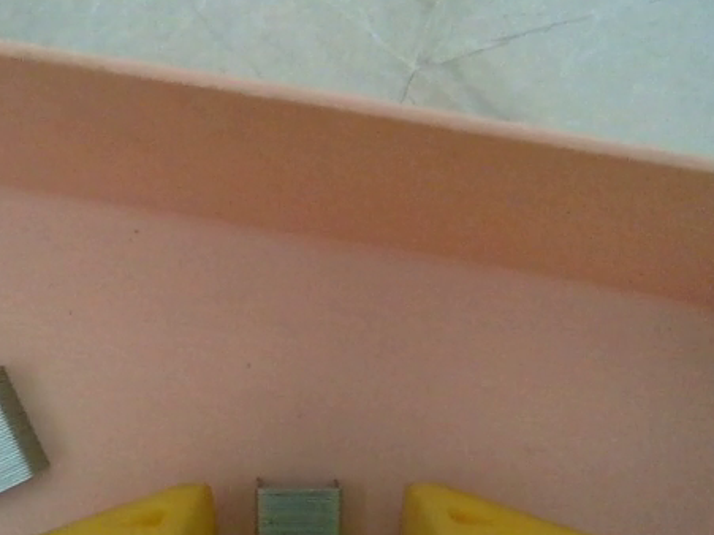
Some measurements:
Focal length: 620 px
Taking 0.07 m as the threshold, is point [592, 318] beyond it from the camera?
Yes

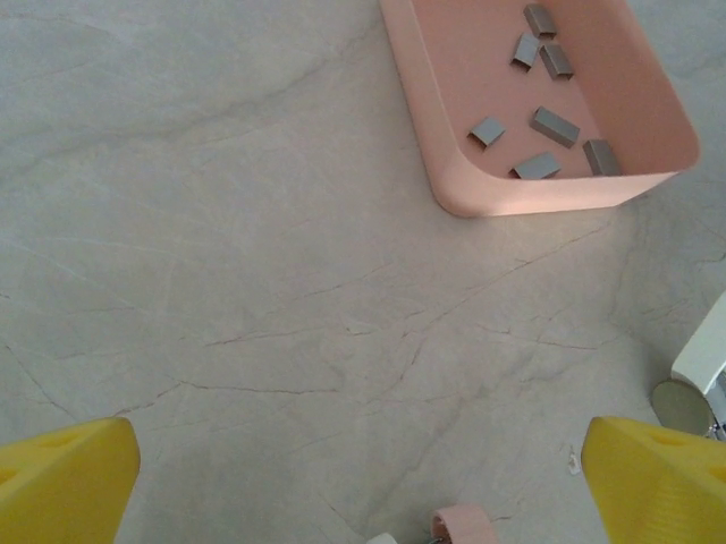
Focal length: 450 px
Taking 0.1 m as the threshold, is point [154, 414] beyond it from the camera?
Yes

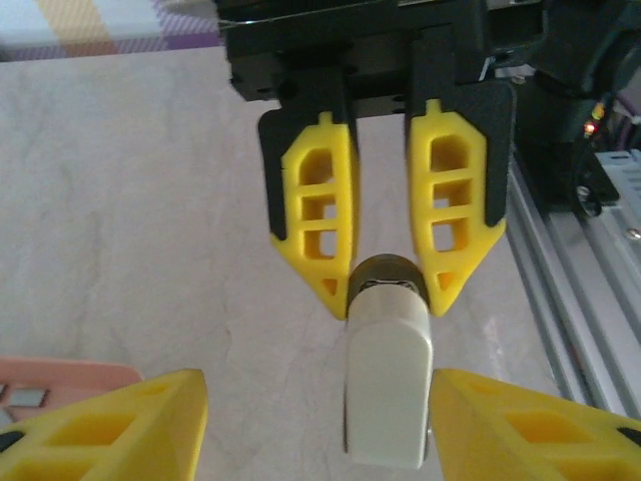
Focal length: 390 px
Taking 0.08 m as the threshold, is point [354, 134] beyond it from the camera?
Yes

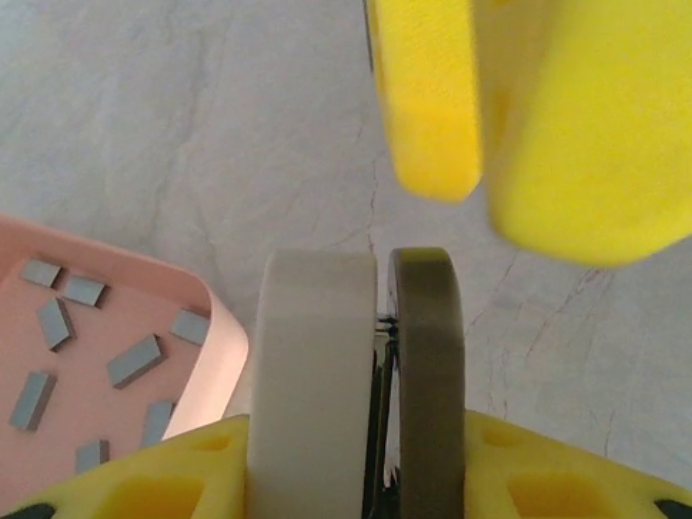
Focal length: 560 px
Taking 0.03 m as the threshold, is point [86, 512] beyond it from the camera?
Yes

